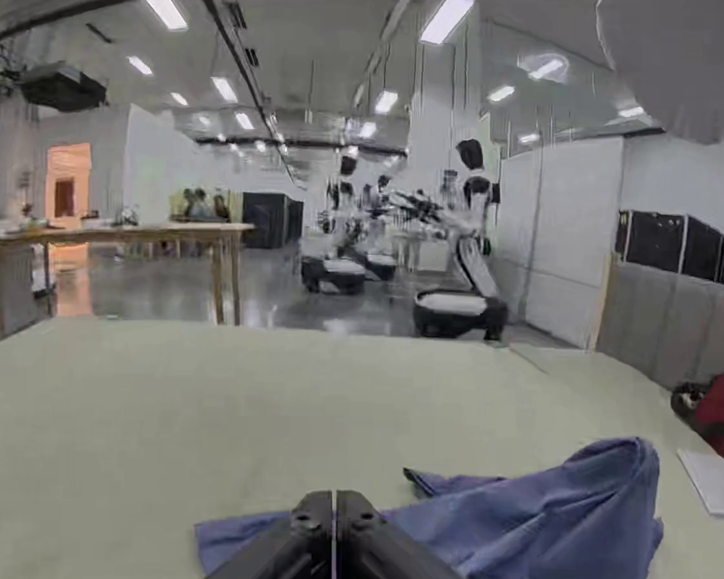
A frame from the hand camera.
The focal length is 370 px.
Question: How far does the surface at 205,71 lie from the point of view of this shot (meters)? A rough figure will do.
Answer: 6.3 m

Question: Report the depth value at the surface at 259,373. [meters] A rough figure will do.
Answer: 0.7 m

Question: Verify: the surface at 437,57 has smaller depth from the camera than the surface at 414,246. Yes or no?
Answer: no

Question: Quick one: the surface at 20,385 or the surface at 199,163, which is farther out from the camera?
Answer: the surface at 199,163

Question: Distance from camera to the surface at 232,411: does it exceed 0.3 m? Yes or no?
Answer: yes

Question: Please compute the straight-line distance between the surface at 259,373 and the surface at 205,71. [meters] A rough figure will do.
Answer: 7.8 m

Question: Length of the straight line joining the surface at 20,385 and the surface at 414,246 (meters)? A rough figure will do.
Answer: 4.5 m

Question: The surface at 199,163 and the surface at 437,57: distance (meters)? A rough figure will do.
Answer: 5.2 m

